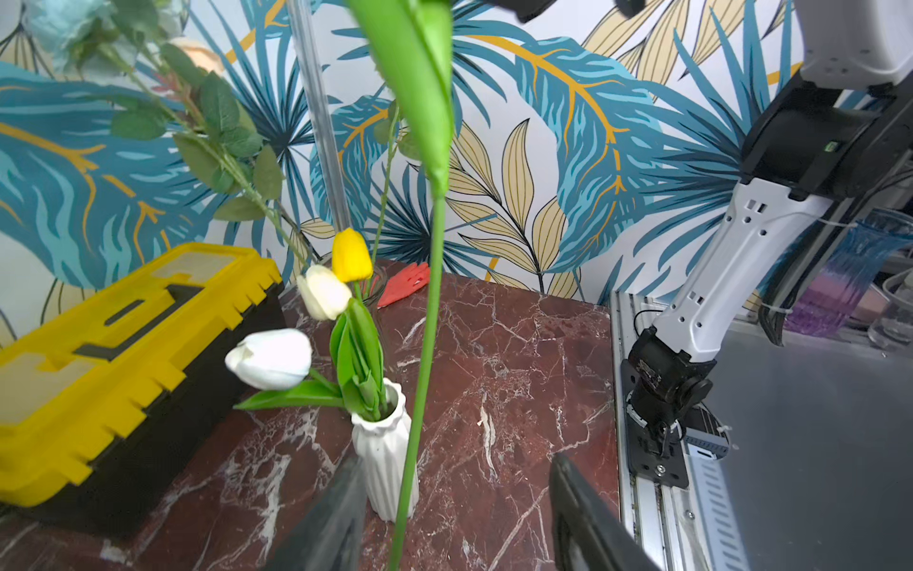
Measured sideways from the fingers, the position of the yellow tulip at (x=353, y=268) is 8.6 cm left.
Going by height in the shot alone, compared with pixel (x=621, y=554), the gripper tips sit higher.
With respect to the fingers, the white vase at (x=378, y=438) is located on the left.
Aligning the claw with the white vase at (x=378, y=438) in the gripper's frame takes 7.2 cm left and 16.9 cm down.
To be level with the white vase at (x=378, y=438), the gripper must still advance 14.4 cm.
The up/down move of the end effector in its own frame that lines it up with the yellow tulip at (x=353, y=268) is 2.3 cm down.
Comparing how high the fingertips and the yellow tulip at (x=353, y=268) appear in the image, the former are lower.
